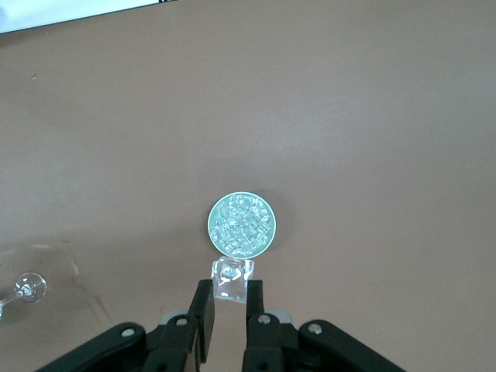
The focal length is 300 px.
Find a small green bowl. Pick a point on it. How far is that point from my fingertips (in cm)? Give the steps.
Where the fingertips would meet: at (229, 296), depth ≈ 16.4 cm
Small green bowl: at (215, 215), depth ≈ 60.0 cm
Forward = object depth − fingertip depth = 60.0 − 16.4 = 43.6 cm
Right of the fingertips ≈ -5.7 cm
Down from the fingertips ≈ -0.4 cm
Total distance = √(forward² + right² + down²) = √(43.6² + (-5.7)² + (-0.4)²) = 44.0 cm
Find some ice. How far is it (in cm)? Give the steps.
Position in the image: (231, 273)
Edges: (228, 299), (234, 258)
Span in the image = √((234 − 228)² + (299 − 258)²) = 41 px
True span ≈ 2.4 cm
Distance from the camera = focal length × true span / span in the image = 300 × 2.4 / 41 = 17.6 cm
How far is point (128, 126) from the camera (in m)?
0.635
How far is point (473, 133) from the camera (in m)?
0.623
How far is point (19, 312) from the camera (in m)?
0.663
